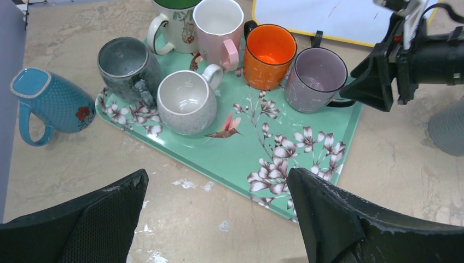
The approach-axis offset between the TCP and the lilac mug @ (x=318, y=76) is 29.6 centimeters.
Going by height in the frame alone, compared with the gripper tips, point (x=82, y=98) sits higher.
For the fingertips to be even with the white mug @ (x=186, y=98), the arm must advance 23.3 centimeters.
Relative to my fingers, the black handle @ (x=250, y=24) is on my right.
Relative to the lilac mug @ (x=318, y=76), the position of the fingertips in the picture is lower.
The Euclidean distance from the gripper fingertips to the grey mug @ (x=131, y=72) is 30.6 centimeters.
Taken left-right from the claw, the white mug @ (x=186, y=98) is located 7.6 centimeters to the left.
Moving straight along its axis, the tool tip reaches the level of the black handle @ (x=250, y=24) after 35.2 centimeters.
